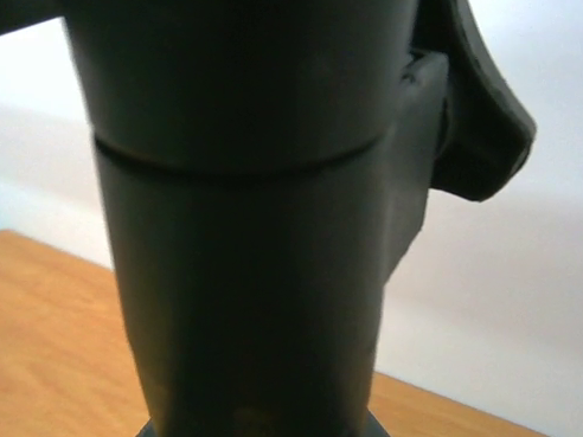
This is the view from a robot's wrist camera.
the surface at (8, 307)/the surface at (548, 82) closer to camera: surface at (548, 82)
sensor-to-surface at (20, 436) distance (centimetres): 47.9
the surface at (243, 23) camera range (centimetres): 3.8
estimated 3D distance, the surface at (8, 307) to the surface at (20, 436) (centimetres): 23.3
